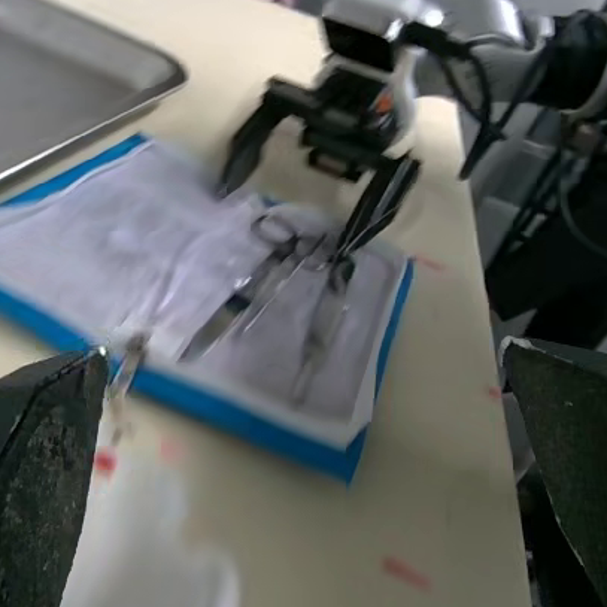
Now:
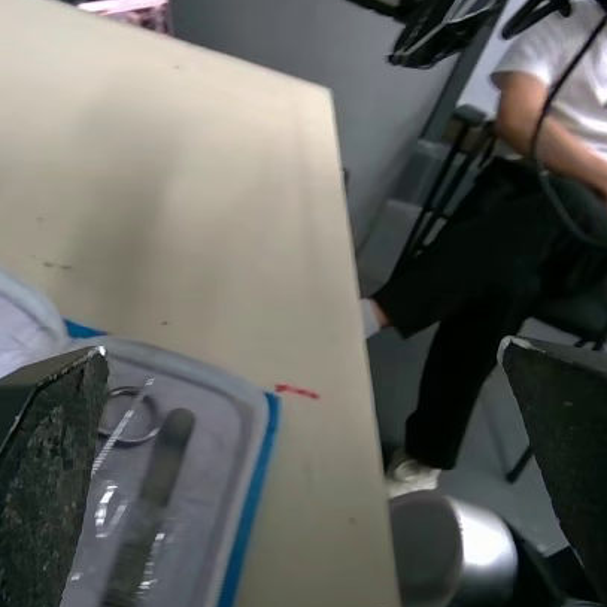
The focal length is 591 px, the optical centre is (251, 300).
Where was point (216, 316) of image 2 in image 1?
hidden
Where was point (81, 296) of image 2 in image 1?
[271, 184]
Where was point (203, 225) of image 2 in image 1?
hidden
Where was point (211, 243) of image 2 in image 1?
hidden
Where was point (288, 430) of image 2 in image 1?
[422, 281]
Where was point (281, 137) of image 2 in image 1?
hidden
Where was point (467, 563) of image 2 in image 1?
hidden
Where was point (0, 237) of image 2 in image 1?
[210, 143]
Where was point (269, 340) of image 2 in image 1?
[406, 230]
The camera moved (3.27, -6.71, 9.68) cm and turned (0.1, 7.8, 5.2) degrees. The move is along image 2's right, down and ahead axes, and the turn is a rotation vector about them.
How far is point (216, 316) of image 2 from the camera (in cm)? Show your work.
In image 1: hidden, so can't triangulate
Estimated depth: about 28.0 cm
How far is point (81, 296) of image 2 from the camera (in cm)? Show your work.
In image 1: (271, 184)
Lens distortion: small
With the camera's turn undone = (271, 184) rotated by (-0.1, -7.8, -5.2) degrees = (180, 187)
Disparity in y = 187 - 296 = -109 px
Pixels from centre = 187 - 300 = -113 px
Depth = (focal length * move down - pixels from centre * move ahead) / disparity = (591 * (-6.71) - (-113) * 9.68) / (-109) = (-3965.61 - (-1093.84)) / (-109) = -2871.77 / (-109) = 26.3 cm
